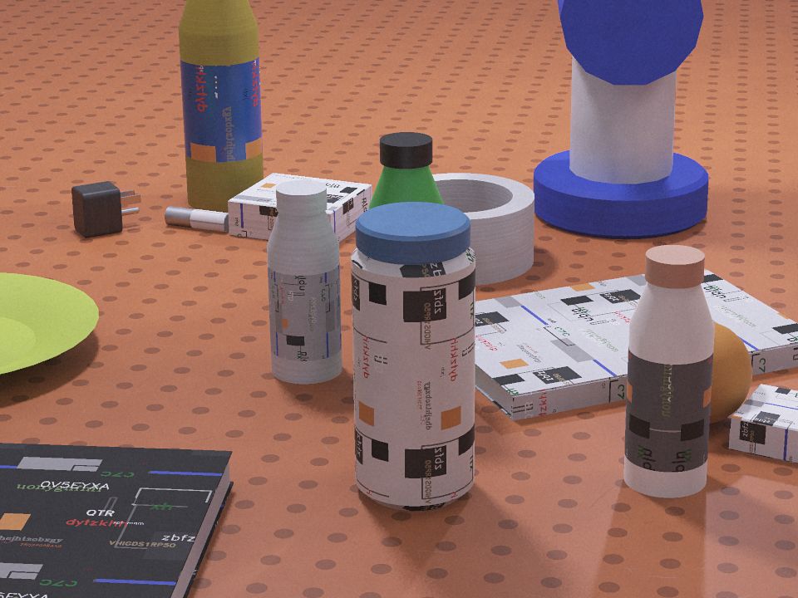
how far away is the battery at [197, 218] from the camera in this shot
1.38 m
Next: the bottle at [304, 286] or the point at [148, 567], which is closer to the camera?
the point at [148, 567]
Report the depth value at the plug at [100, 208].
1.37 m
